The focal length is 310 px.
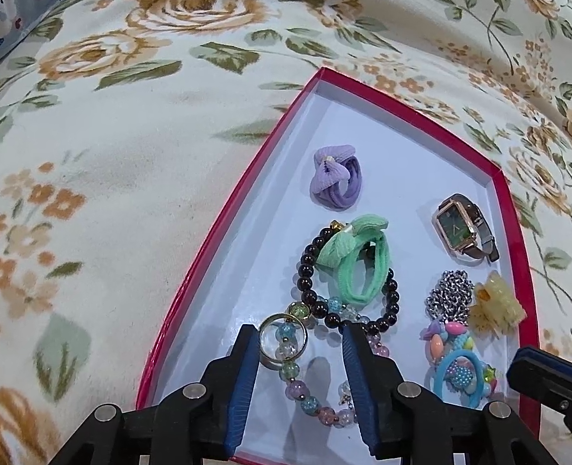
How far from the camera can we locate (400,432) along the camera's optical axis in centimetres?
6.1

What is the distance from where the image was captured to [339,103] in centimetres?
27.1

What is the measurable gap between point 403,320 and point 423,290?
28mm

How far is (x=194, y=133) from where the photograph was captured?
224 mm

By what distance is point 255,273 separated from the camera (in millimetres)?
156

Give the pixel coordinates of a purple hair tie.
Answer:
(336, 178)

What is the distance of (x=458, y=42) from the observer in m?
0.40

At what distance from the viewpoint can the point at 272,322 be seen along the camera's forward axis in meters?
0.14

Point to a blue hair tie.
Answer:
(460, 377)

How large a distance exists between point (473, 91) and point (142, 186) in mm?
501

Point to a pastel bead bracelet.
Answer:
(311, 392)

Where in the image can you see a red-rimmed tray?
(216, 253)

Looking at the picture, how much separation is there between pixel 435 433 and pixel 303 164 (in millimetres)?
184

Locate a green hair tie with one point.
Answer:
[358, 263]

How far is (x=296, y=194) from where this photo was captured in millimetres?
193

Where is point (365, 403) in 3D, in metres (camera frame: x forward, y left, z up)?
(0.076, -0.023, -0.049)

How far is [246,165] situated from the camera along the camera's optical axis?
210mm

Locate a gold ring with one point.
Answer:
(284, 342)

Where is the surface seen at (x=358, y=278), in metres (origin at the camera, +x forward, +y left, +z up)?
(0.166, -0.040, -0.025)

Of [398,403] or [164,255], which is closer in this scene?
[398,403]

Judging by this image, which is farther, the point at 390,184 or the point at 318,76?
the point at 318,76

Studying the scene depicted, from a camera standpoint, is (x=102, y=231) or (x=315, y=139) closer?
(x=102, y=231)

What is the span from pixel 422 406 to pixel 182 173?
0.19m
